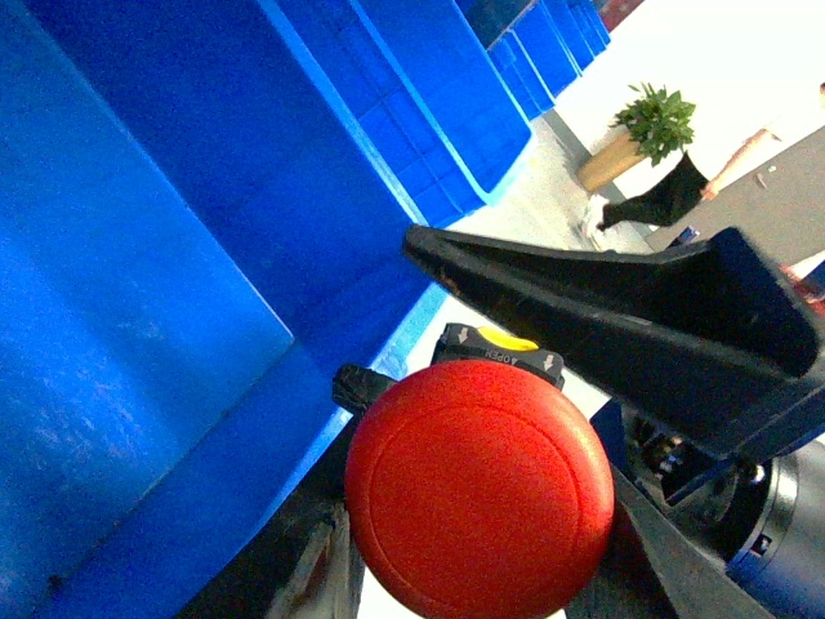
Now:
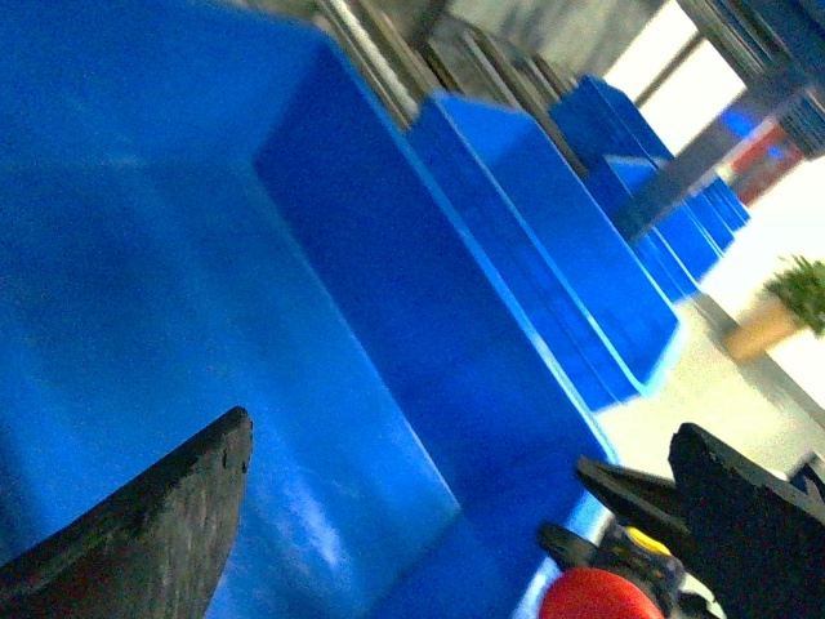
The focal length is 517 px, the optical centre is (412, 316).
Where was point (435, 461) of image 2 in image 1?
[260, 290]
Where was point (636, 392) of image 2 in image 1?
[481, 202]
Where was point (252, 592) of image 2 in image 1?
[12, 460]
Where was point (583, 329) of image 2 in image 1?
[425, 133]
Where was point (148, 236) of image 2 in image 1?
out of view
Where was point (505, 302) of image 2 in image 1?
[320, 86]
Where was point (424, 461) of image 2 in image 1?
[248, 291]
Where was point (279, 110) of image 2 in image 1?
out of view
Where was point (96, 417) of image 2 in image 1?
out of view
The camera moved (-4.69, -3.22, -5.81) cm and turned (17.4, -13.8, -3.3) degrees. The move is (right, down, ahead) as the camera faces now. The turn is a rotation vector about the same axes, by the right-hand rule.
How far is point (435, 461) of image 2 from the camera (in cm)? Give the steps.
Match in image 1: (260, 290)
Lens distortion: small
Corrected for the turn = (260, 290) rotated by (-17.4, 13.8, 3.3) degrees = (384, 443)
Parallax in x = 384 - 435 = -51 px
Pixels from centre = 384 - 412 = -28 px
Depth = (focal length * move right - pixels from centre * move ahead) / parallax = (517 * (-4.69) - (-28) * (-5.81)) / (-51) = (-2424.73 - 162.68) / (-51) = -2587.41 / (-51) = 50.7 cm
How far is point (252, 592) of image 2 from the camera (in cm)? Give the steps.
Match in image 1: (12, 460)
Lens distortion: small
Corrected for the turn = (12, 460) rotated by (-17.4, 13.8, 3.3) degrees = (137, 592)
Parallax in x = 137 - 252 = -115 px
Pixels from centre = 137 - 412 = -275 px
Depth = (focal length * move right - pixels from centre * move ahead) / parallax = (517 * (-4.69) - (-275) * (-5.81)) / (-115) = (-2424.73 - 1597.75) / (-115) = -4022.48 / (-115) = 35.0 cm
